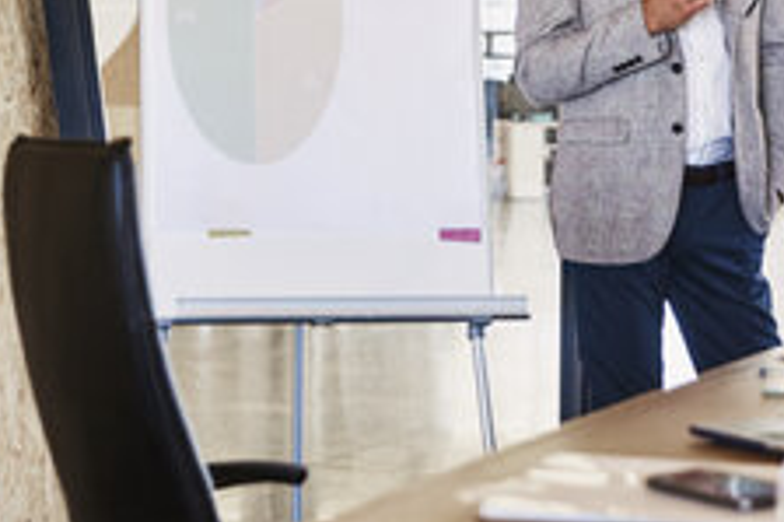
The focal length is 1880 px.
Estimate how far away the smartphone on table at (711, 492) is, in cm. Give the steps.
Edge pixels: (648, 477), (777, 500)
Actual size ≈ 10.2 cm
Apparent size = √((777 - 648)² + (500 - 477)²) = 131 px
Distance from the camera = focal length × actual size / apparent size = 1880 × 10.2 / 131 = 146.4 cm
